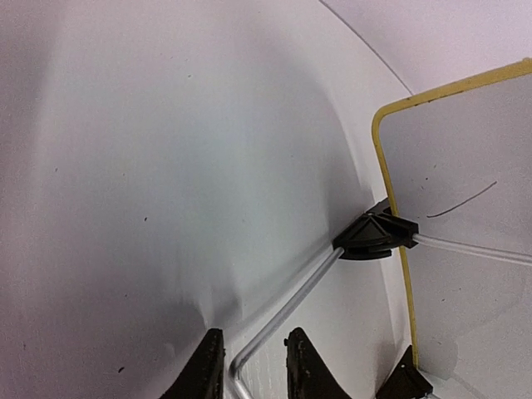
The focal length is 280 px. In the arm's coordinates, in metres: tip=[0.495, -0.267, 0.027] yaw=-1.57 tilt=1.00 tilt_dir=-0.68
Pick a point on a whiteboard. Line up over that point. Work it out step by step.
Whiteboard: pixel (459, 145)
Where the gripper would land: (228, 329)
Gap right in the picture ~ 0.060 m
Gap up in the picture ~ 0.074 m
Picture right, in the arm's axes = (cos(yaw), sin(yaw)) = (cos(-1.57), sin(-1.57)) = (0.001, -1.000)
Picture up, in the arm's axes = (-sin(yaw), cos(yaw)) = (1.000, 0.001)
Move = gap right * picture right + gap up * picture up = 0.060 * (0.001, -1.000) + 0.074 * (1.000, 0.001) = (0.074, -0.060) m
New position = tip + move = (0.495, -0.267) + (0.074, -0.060) = (0.569, -0.327) m
Distance to move = sqrt(0.074**2 + (-0.060)**2) = 0.095 m
Already lined up (within 0.02 m)? 0.095 >= 0.02, so no
